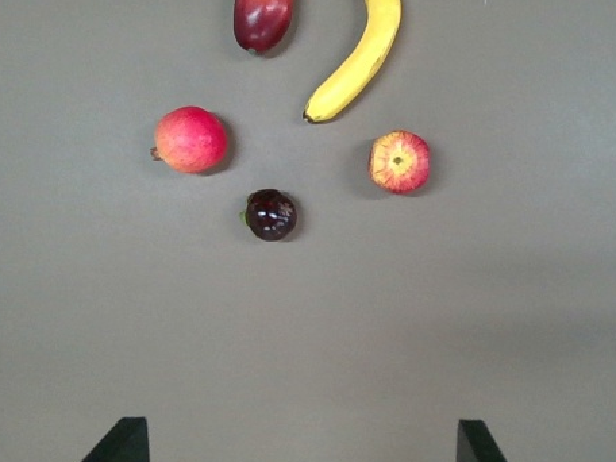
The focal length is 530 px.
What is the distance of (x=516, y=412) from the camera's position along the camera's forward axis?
629mm

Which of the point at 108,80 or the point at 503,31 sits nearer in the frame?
the point at 503,31

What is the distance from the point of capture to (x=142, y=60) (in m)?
0.656

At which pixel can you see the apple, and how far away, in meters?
(400, 162), 0.566 meters

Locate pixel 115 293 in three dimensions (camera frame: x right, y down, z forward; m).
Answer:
(-0.246, 0.081, 0.679)

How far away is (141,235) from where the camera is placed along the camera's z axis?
671mm

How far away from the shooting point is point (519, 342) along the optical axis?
62.4 cm

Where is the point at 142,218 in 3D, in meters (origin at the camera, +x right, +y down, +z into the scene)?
(-0.207, -0.016, 0.669)

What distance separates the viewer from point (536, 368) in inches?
24.53

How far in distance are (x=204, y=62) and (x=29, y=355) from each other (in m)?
0.444

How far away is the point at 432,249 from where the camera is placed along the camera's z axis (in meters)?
0.630

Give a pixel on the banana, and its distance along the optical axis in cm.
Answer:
[362,42], 59.2 cm

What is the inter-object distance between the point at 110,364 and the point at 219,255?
0.206 metres

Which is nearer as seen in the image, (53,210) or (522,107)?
(522,107)

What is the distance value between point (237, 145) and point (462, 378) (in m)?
0.401

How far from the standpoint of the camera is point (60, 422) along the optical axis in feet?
2.298

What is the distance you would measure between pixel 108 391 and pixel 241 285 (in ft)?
0.749

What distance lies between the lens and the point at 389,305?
0.640 m
